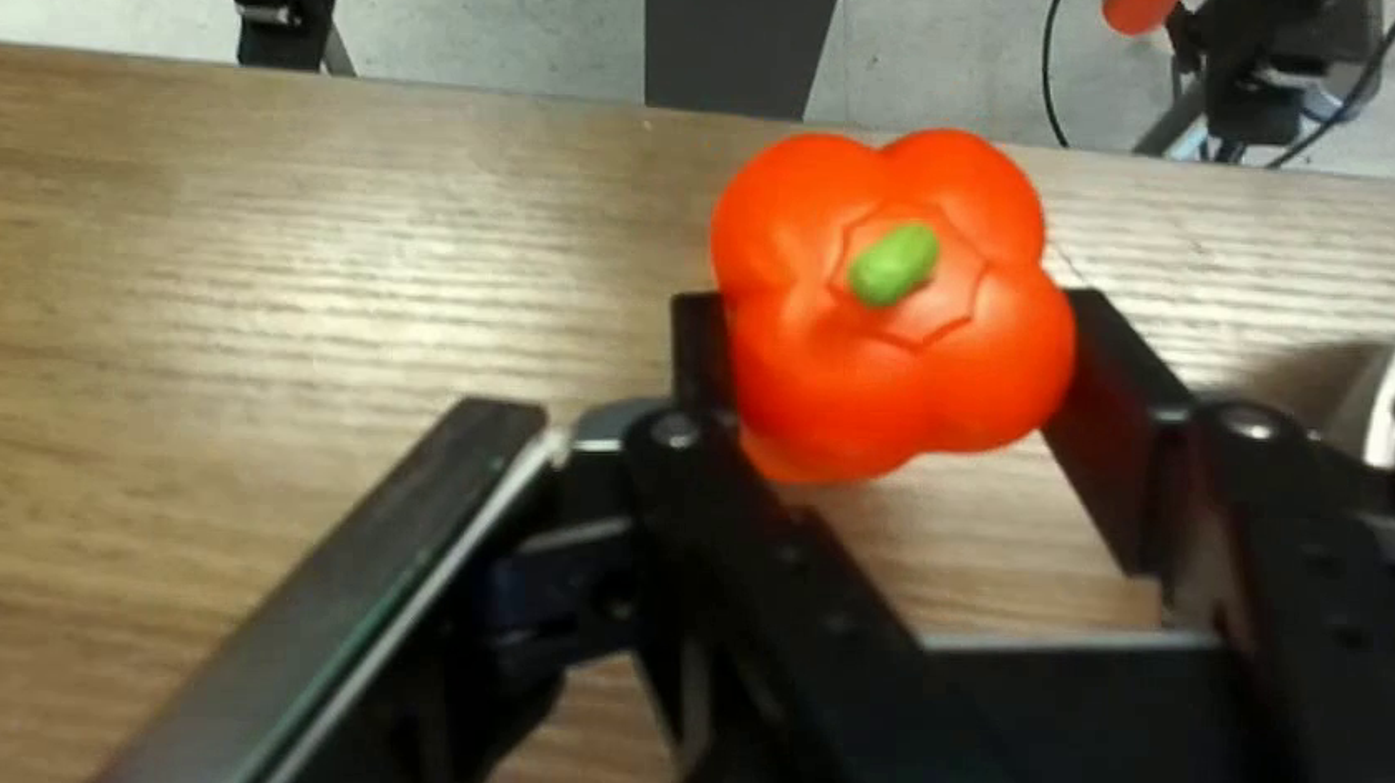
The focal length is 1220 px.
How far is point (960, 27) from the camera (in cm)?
103.3
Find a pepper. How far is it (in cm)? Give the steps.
Pixel: (902, 320)
Edges: (728, 323), (1042, 272)
Size in the image = sqrt((1042 - 728)^2 + (323 - 272)^2) = 318 px
Real size: about 4.1 cm
Distance = focal length * real size / size in the image = 1220 * 4.1 / 318 = 15.7 cm
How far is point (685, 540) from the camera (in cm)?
10.5
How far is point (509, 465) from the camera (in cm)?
11.7
